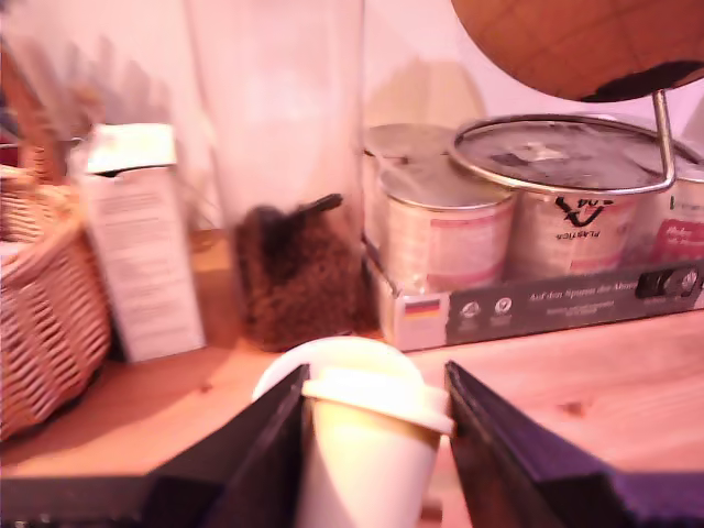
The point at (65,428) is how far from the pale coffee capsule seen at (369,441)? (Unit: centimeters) Looks like 30.0 cm.
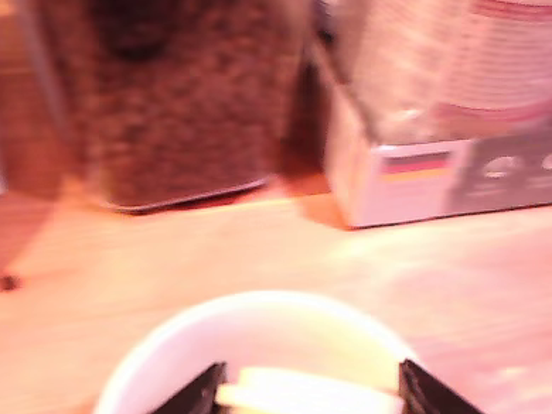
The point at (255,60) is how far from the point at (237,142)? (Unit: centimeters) Looks like 3.9 cm.
